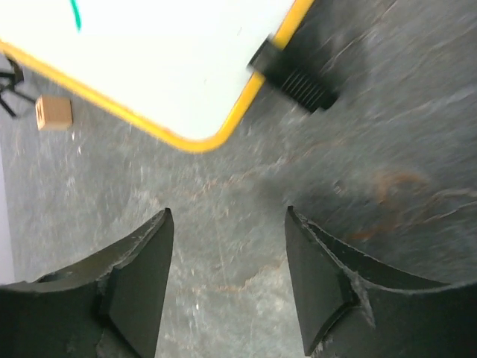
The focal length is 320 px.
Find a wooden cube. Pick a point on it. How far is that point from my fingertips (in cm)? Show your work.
Where the fingertips would meet: pixel (229, 216), depth: about 15.0 cm
Wooden cube: pixel (54, 112), depth: about 35.3 cm
Ahead = object depth - fingertip depth = 35.3 - 15.0 = 20.3 cm
Right of the fingertips: about -19.4 cm
Down from the fingertips: about -9.1 cm
Total distance = sqrt(ahead^2 + right^2 + down^2) = sqrt(20.3^2 + (-19.4)^2 + (-9.1)^2) = 29.5 cm
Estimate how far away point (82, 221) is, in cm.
36.7
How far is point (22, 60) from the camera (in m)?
0.144
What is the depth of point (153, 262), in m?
0.109
